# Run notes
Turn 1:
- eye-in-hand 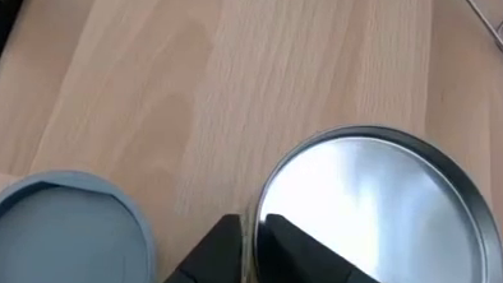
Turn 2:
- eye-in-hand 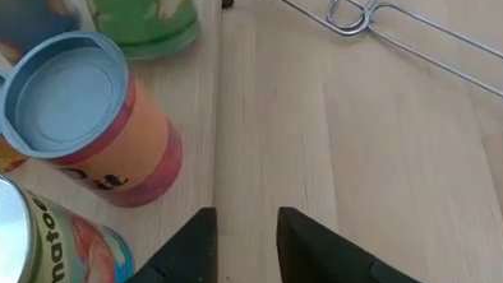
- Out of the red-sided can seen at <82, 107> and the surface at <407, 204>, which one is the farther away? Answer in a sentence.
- I think the surface at <407, 204>.
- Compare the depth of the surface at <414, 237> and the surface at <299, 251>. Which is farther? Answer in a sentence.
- The surface at <414, 237>, it's more distant.
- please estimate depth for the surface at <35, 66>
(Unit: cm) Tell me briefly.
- Close to 19.0 centimetres.
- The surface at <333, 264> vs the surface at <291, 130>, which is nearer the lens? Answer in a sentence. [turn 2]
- It's the surface at <333, 264>.
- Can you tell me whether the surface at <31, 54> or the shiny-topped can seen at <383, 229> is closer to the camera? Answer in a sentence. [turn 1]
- The shiny-topped can seen at <383, 229> sits closer.
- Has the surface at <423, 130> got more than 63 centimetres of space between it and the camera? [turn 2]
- No.
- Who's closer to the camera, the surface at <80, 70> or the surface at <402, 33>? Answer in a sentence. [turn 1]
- That's the surface at <80, 70>.
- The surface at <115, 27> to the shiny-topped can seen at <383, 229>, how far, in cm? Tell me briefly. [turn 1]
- Roughly 17.8 centimetres.
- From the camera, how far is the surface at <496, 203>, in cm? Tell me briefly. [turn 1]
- Depth: 28.2 centimetres.
